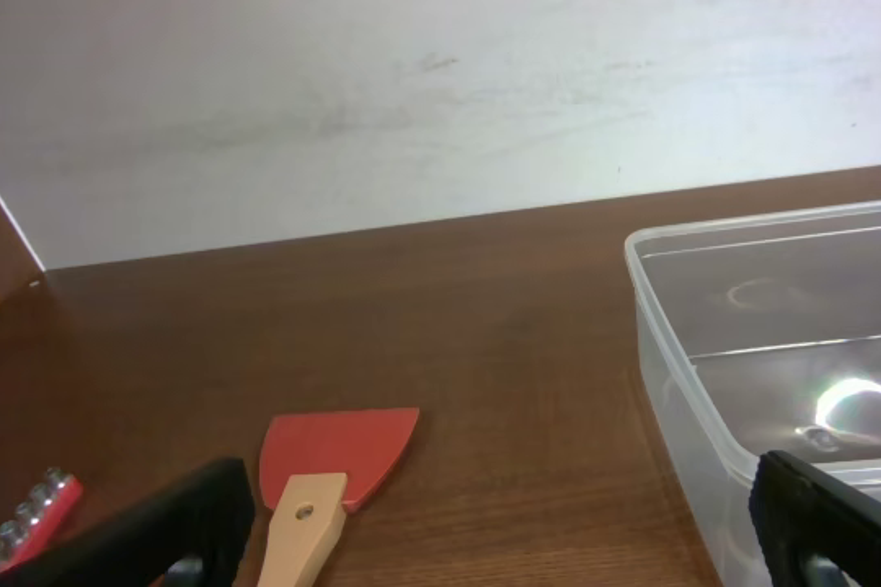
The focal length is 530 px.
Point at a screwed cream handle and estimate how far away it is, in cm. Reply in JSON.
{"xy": [305, 524], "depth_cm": 26.9}
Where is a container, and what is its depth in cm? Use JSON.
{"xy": [832, 317], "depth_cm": 35.1}
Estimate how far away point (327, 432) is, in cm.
32.6
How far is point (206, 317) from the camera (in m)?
0.495
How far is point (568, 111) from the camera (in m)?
0.566
